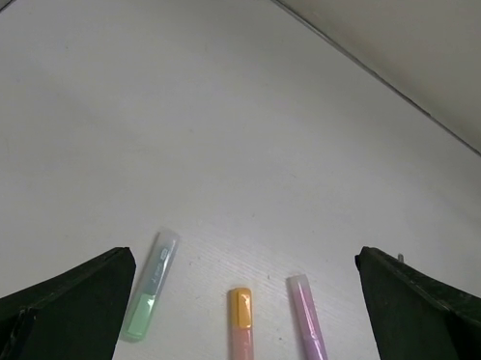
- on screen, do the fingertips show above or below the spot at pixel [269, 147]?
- below
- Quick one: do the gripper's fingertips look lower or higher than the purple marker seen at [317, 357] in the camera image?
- higher
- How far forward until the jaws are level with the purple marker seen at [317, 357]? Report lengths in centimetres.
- 6.4 centimeters
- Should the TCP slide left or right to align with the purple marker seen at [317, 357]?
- right
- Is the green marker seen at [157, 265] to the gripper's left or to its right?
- left
